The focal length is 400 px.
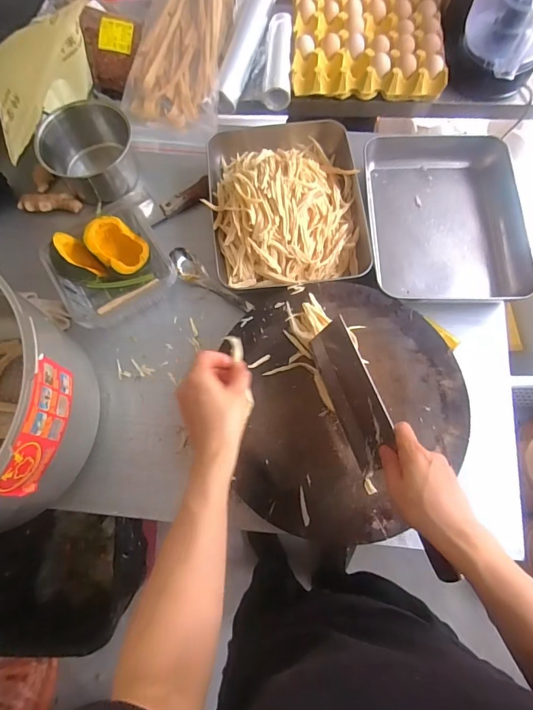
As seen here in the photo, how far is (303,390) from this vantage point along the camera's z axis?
54.0cm

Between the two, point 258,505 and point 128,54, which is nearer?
point 258,505

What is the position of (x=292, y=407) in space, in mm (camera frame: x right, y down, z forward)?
(34, 71, 533)

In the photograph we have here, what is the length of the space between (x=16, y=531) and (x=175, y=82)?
1.062m

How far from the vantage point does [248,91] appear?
0.814 meters

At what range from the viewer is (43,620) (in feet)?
2.938

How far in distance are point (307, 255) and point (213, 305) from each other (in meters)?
0.166

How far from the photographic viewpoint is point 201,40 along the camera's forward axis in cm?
77.2

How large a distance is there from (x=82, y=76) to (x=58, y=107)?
0.227 ft

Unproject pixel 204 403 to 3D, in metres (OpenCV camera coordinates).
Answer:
(-0.063, 0.049, 0.402)

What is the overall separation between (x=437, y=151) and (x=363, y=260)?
250mm

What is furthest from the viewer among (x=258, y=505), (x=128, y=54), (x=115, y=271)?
(x=128, y=54)

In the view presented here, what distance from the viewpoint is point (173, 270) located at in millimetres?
582

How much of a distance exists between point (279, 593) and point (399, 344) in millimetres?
391

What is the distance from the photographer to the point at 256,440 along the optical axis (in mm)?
522

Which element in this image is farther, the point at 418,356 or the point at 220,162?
the point at 220,162

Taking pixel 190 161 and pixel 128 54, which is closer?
pixel 190 161

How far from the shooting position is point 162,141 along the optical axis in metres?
0.716

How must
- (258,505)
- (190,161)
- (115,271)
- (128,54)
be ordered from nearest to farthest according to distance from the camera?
1. (258,505)
2. (115,271)
3. (190,161)
4. (128,54)

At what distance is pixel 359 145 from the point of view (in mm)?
650

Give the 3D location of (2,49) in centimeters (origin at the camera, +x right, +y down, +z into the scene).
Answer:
(-40.2, -46.5, 60.0)

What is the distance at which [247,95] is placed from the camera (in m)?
0.818

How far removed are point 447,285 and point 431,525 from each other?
40.4 cm
